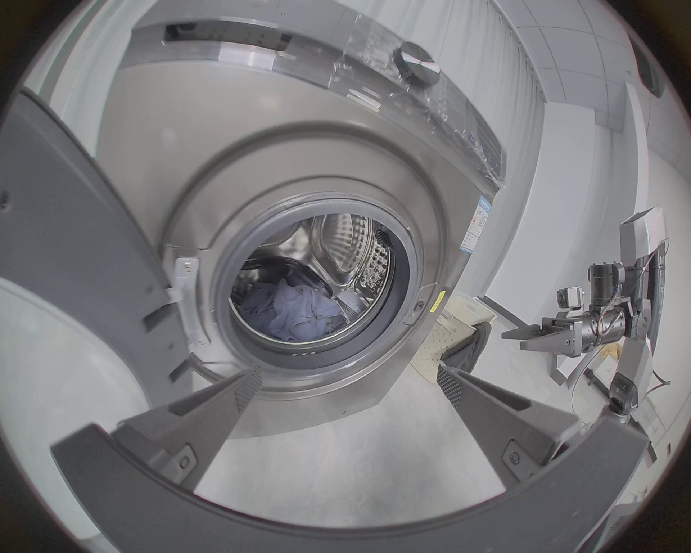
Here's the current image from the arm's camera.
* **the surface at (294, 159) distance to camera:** 15.6 centimetres
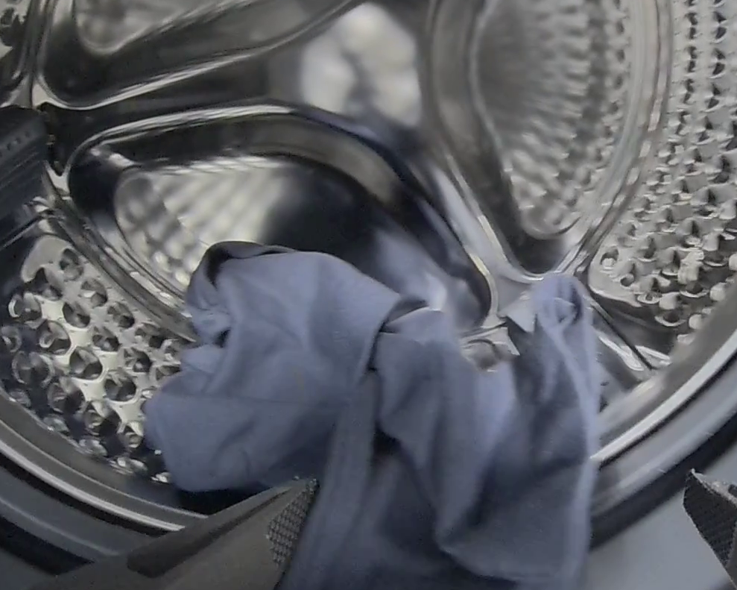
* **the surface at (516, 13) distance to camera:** 22.7 centimetres
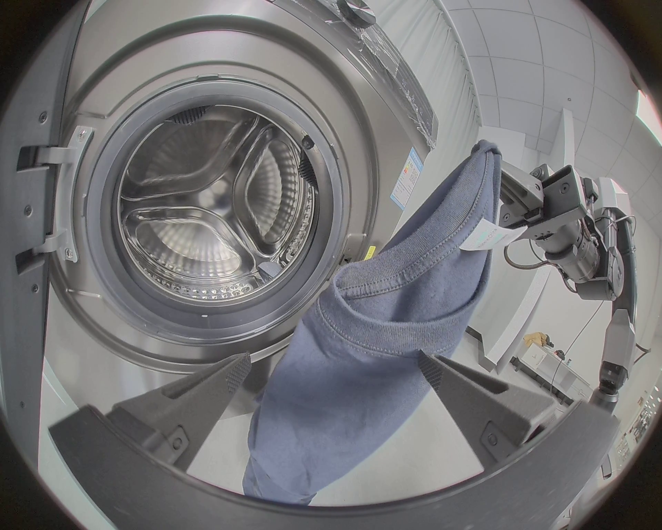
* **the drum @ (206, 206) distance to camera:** 36.8 centimetres
